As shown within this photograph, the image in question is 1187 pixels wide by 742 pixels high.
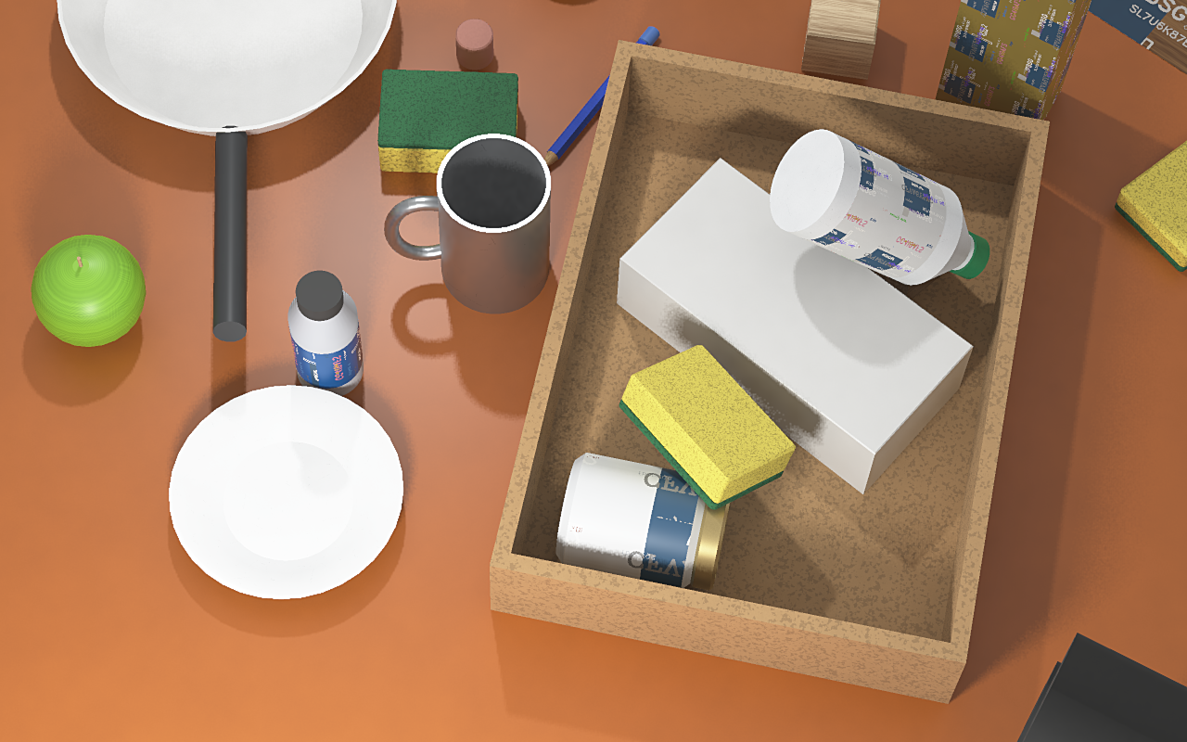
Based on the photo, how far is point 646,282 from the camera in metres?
1.745

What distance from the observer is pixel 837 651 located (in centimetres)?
164.5

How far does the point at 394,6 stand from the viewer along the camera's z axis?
1.860 meters

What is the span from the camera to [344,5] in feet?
6.261

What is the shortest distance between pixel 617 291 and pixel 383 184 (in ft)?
0.604

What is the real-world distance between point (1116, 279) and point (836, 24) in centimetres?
26.5

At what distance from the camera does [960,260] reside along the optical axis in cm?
174.7

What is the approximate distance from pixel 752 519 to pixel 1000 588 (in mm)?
167

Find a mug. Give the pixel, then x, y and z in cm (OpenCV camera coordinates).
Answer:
(486,198), at (-7.3, -11.8, 180.4)

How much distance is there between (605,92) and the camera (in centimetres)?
187.4

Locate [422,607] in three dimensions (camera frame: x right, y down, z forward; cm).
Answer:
(-11.1, 15.3, 170.6)

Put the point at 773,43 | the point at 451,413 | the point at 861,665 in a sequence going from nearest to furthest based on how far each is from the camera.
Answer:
the point at 861,665, the point at 451,413, the point at 773,43

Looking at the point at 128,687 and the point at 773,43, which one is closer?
the point at 128,687

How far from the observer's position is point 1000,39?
1777 mm

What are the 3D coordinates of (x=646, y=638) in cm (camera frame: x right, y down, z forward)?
(3.4, 17.2, 169.4)

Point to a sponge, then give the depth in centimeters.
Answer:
[707, 427], 166.2 centimeters

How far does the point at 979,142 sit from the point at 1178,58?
1.311m

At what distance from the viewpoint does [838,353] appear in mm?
1720

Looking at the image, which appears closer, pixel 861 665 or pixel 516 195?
pixel 861 665
